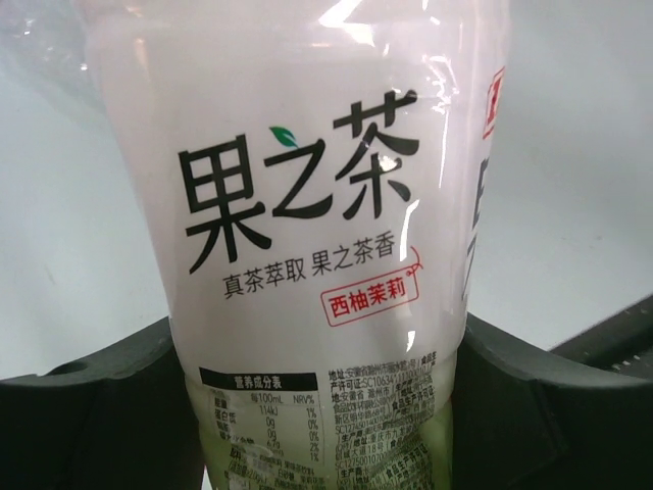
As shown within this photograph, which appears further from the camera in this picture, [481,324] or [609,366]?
[609,366]

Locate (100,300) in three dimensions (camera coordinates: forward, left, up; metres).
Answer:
(0.415, 0.241, -0.055)

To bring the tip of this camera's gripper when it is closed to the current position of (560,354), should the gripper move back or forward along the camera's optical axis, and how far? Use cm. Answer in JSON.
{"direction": "forward", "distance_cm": 16.4}

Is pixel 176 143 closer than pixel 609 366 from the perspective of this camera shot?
Yes

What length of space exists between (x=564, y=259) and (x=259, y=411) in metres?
0.312

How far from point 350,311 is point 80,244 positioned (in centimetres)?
44.4

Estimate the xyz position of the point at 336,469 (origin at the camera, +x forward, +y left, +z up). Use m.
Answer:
(0.081, -0.001, -0.045)

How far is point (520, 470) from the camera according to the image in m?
0.072

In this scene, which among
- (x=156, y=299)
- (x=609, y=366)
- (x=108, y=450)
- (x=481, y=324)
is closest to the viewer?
(x=108, y=450)

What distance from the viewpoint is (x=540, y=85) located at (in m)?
0.325

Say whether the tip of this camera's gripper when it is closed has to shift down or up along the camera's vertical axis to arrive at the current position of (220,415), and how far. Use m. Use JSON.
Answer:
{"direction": "down", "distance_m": 0.018}

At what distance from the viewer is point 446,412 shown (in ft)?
0.299

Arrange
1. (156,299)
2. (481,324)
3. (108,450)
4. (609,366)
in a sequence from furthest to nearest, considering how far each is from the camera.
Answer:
(156,299) > (609,366) > (481,324) > (108,450)

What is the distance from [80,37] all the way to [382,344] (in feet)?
1.712

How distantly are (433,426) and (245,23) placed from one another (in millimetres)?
85

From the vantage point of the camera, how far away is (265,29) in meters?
0.061

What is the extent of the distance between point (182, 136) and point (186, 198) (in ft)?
0.034

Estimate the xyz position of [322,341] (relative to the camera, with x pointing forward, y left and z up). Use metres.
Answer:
(0.074, 0.001, -0.017)

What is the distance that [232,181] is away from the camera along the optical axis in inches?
2.65

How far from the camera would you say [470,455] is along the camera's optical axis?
93mm

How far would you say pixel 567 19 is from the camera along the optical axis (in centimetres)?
32.2

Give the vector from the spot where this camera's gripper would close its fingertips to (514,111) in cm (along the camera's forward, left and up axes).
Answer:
(17.9, -15.5, 13.1)

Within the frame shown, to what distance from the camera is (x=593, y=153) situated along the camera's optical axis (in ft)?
1.032

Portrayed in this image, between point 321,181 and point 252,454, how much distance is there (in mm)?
59

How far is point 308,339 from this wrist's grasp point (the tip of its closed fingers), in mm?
76

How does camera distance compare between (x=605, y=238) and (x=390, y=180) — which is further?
(x=605, y=238)

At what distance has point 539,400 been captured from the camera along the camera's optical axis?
62 millimetres
